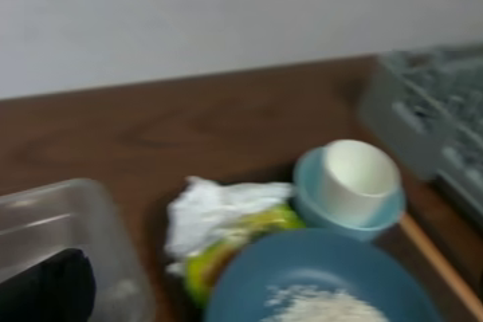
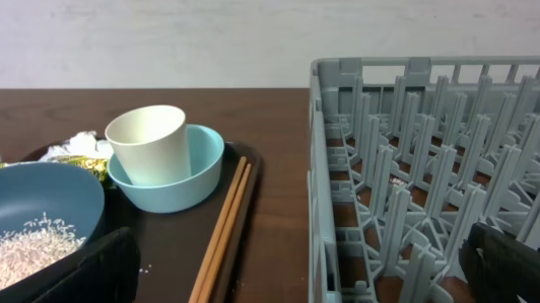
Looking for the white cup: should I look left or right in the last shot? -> left
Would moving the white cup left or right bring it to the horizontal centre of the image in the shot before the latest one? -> left
